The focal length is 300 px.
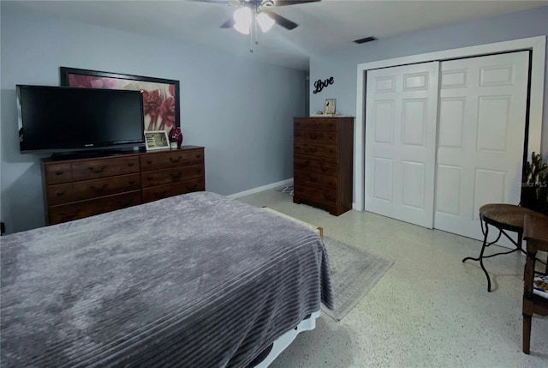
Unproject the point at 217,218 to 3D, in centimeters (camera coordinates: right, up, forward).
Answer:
(-36, -22, 192)

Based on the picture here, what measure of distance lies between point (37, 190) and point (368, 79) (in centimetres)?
404

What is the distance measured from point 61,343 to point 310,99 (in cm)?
442

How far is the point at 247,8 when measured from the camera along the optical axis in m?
2.14

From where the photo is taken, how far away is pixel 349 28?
10.7 feet

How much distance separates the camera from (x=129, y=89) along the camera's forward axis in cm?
346

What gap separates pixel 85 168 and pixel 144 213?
4.19ft

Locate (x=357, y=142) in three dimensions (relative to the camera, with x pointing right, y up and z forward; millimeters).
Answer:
(1179, 580, 4199)

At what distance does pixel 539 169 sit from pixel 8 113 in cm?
485

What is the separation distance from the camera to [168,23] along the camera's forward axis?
10.2 ft

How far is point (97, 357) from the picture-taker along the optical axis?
2.77 feet

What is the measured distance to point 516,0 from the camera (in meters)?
2.52

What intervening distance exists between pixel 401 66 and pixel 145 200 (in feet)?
11.1

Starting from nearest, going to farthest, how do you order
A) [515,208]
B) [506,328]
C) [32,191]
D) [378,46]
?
[506,328], [515,208], [32,191], [378,46]

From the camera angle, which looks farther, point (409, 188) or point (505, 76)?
point (409, 188)

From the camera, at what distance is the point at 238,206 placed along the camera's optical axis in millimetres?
2137

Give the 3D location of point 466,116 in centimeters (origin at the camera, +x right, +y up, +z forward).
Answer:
(208, 73, 321)

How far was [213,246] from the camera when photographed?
1518 mm

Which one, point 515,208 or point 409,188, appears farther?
point 409,188

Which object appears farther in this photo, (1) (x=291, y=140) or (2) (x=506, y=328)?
(1) (x=291, y=140)

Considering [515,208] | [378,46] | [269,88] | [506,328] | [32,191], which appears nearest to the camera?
[506,328]

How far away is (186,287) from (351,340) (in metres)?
1.21

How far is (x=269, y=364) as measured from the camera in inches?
62.4
